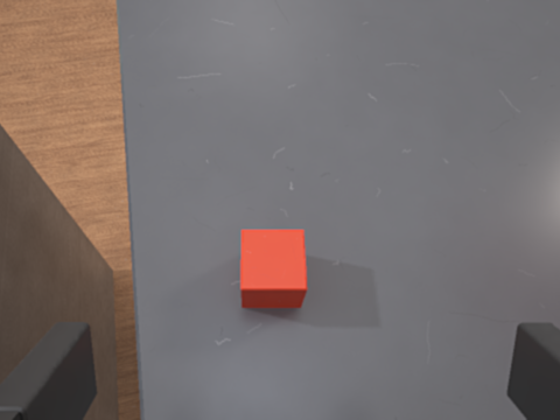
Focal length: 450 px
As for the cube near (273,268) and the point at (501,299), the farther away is the point at (501,299).
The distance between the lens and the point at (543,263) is 0.24 m.
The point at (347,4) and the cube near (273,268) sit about 0.23 m from each other.
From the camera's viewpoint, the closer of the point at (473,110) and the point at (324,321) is the point at (324,321).
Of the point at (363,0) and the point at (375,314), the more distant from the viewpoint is the point at (363,0).
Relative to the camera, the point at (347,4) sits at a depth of 0.34 m.
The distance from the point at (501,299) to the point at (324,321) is 0.09 m.
